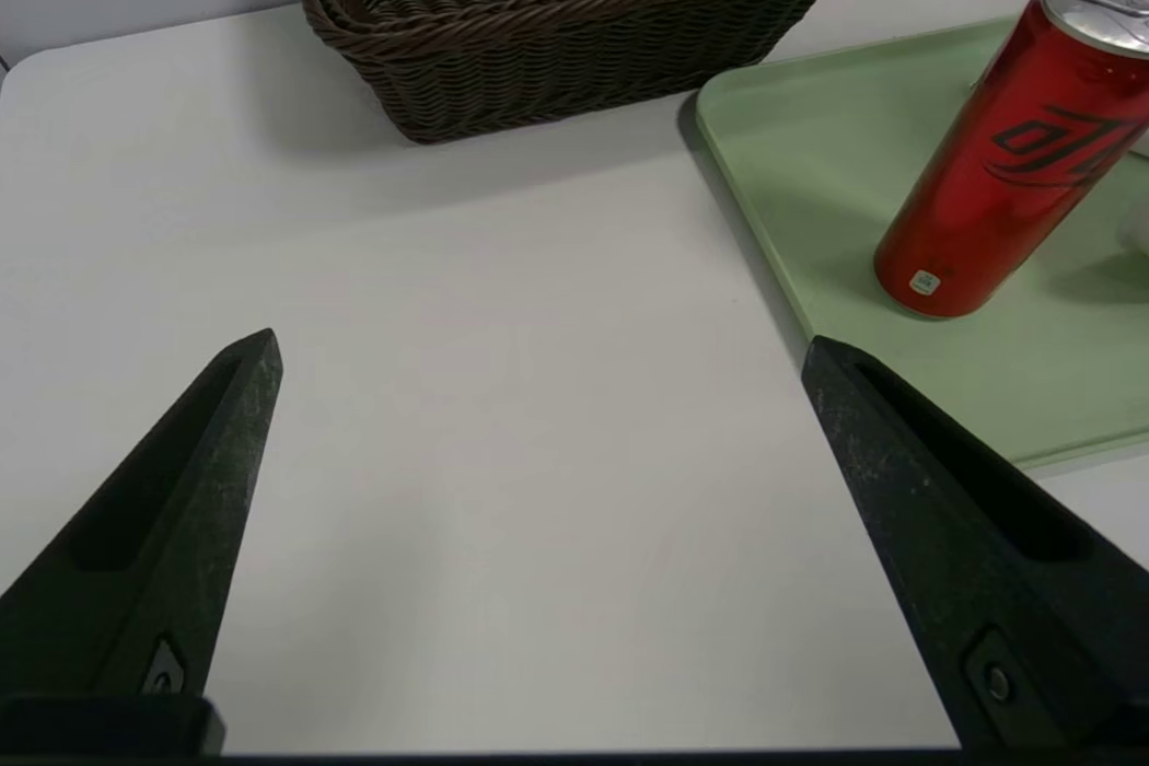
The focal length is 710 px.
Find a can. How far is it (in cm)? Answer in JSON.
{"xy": [1086, 74], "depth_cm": 22.7}
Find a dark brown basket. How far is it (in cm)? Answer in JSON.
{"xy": [483, 56], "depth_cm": 34.8}
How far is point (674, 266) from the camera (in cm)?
36.9
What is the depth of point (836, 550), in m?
0.294
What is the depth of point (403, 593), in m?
0.297
